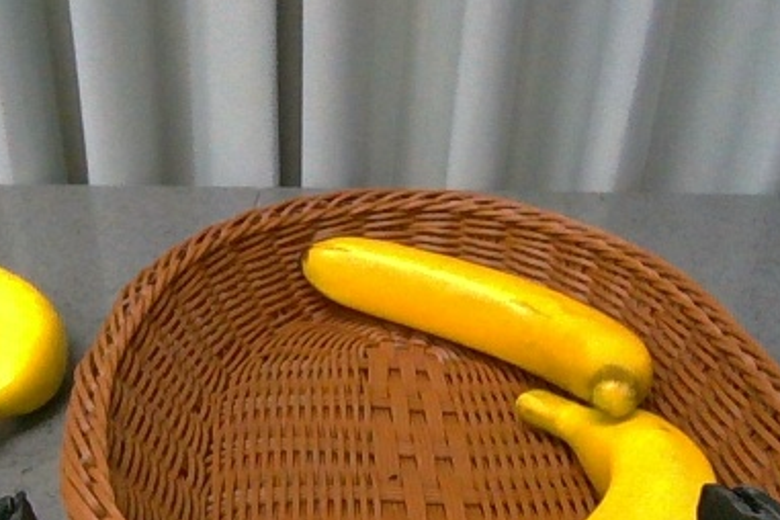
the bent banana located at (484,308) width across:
0.038 meters.
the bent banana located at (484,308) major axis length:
0.173 meters.
